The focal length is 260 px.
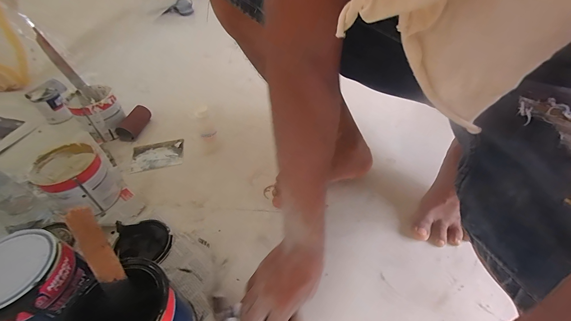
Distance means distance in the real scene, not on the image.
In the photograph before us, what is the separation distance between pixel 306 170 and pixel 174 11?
147.2 cm

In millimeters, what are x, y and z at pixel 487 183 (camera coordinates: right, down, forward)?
(158, 18, 207)

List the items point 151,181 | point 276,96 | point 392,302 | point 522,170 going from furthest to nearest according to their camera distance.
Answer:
point 151,181 > point 392,302 > point 276,96 > point 522,170

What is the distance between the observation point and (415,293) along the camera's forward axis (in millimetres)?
407

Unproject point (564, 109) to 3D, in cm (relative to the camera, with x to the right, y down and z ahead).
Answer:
(21.6, -4.0, 20.5)

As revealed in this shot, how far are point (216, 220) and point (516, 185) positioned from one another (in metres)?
0.445

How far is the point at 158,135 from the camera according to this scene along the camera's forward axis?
2.293ft

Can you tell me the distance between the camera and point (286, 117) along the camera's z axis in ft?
1.010

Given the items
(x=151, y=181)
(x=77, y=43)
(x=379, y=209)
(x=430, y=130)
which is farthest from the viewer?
(x=77, y=43)

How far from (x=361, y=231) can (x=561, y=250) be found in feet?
1.142

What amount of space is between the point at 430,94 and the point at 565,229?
12.2cm

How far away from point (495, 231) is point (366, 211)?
13.11 inches

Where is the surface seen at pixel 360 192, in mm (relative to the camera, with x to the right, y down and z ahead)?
(153, 66, 540)

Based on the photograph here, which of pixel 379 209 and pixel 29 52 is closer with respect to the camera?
pixel 379 209

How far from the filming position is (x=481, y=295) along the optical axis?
0.400 metres

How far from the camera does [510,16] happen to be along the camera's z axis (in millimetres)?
135

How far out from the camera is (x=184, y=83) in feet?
2.901

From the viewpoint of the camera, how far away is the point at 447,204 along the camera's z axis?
468 millimetres

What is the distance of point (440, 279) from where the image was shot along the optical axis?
1.384 ft

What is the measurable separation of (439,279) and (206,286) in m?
0.371

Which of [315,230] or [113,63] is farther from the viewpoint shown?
[113,63]

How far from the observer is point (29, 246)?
34.3 centimetres

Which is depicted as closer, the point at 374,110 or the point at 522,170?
the point at 522,170
